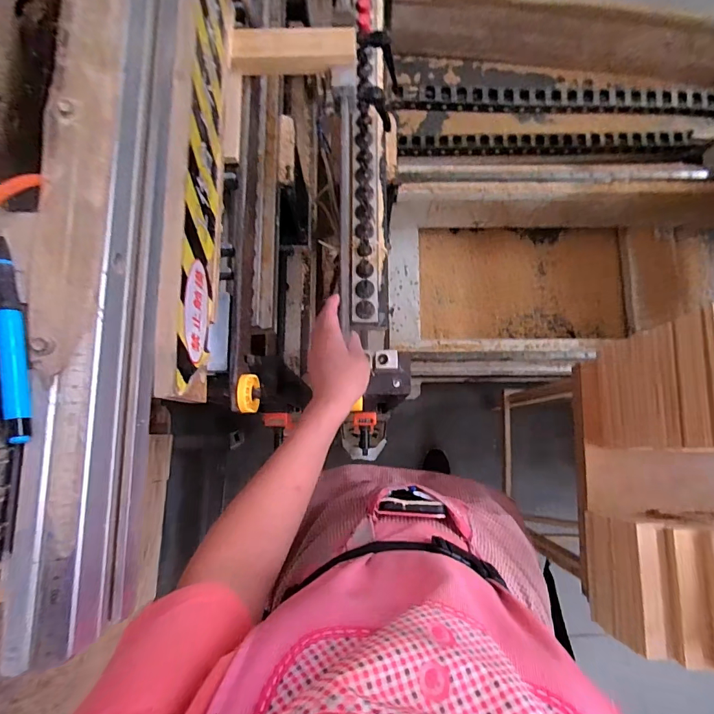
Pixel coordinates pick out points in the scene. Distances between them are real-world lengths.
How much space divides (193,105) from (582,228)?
56.35 inches

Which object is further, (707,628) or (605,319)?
(605,319)

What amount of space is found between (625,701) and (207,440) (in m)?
1.534

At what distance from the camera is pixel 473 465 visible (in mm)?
1368

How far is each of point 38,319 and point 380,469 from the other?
67.5 centimetres

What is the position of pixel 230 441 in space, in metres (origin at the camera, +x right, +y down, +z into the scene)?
(-0.400, 0.271, 1.293)

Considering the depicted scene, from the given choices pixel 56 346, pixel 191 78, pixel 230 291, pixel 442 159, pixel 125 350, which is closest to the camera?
pixel 56 346

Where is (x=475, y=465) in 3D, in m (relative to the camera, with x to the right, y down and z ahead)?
(0.405, 0.371, 1.367)

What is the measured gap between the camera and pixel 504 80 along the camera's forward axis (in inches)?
64.29

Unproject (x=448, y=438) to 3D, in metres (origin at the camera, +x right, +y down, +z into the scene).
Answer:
(0.314, 0.282, 1.389)

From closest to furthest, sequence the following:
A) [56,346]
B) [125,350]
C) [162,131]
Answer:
[56,346]
[125,350]
[162,131]

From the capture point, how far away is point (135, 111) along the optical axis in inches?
12.61

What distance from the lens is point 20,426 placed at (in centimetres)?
23.6

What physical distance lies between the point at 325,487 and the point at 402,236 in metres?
0.953

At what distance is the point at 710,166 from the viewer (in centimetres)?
126.8

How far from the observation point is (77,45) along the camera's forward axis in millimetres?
294

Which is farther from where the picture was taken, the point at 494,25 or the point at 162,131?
the point at 494,25

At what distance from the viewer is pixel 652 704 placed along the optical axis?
118.6 cm

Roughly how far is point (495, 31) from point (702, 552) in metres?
1.725

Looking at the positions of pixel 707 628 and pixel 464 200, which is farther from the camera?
pixel 464 200

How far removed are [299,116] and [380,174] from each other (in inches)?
20.31

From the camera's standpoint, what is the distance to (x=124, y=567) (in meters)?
0.283

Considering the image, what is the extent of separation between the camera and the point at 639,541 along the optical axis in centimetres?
57.5
